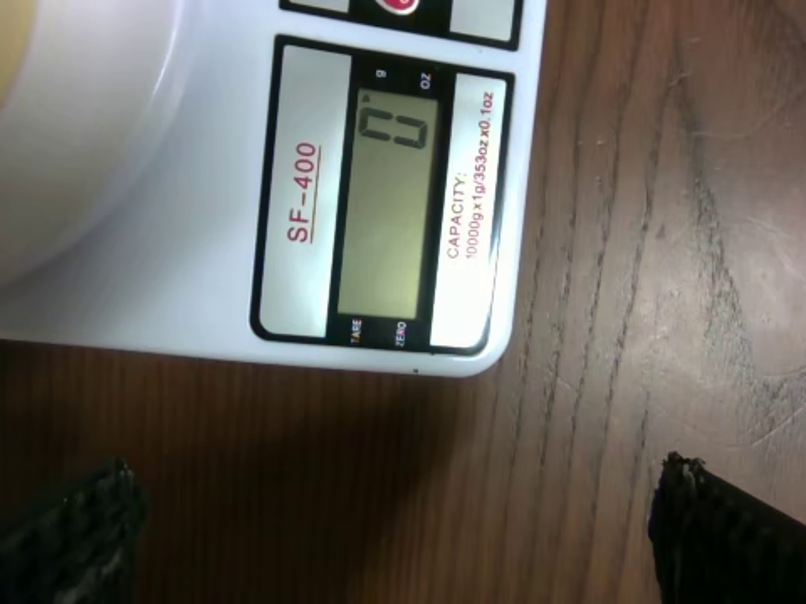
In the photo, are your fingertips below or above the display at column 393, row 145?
below
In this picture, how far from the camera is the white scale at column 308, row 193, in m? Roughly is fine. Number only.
0.12
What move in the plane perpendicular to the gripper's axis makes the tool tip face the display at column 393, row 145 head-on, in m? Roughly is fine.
left by 0.00, up by 0.05
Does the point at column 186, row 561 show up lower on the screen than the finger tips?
yes
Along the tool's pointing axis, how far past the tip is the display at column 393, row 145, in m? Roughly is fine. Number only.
0.06
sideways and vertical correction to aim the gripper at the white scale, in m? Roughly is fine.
left by 0.02, up by 0.04
